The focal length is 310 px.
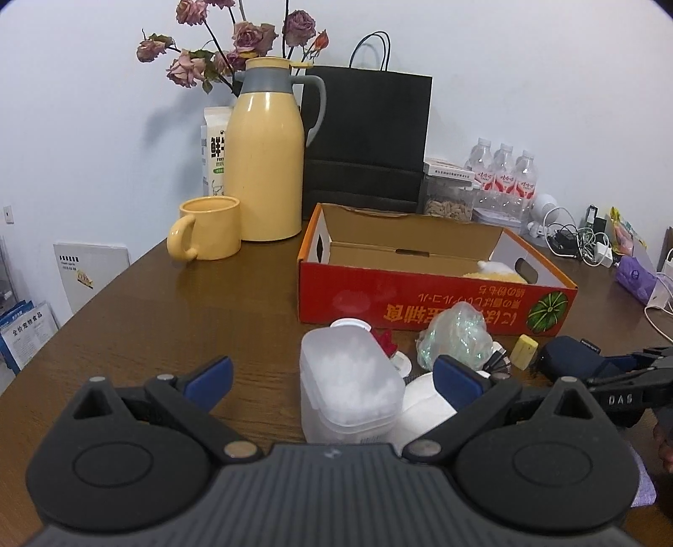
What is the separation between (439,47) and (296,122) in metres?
0.417

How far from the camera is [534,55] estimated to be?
20.16 inches

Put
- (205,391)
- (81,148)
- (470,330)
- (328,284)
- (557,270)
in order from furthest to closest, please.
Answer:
(81,148) → (557,270) → (328,284) → (470,330) → (205,391)

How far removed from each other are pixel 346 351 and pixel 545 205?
0.726 metres

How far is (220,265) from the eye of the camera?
426 millimetres

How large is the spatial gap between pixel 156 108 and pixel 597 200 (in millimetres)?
1258

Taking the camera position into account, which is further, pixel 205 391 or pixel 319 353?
pixel 319 353

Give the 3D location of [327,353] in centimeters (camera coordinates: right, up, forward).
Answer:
(-0.4, -3.9, 16.4)

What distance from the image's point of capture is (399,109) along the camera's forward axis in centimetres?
53.1

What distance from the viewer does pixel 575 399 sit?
7.0 cm

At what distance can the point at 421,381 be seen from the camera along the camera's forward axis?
220 millimetres

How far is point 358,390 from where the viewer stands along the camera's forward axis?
145mm

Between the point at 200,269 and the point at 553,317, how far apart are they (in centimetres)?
46.3

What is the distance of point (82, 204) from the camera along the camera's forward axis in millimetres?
758

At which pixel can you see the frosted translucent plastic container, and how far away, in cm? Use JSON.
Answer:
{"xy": [347, 381], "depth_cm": 14.9}

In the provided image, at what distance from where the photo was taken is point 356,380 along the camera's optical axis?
15.0 centimetres

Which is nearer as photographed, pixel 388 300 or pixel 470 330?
pixel 470 330

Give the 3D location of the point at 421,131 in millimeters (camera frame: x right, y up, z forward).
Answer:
(168, 287, 542)
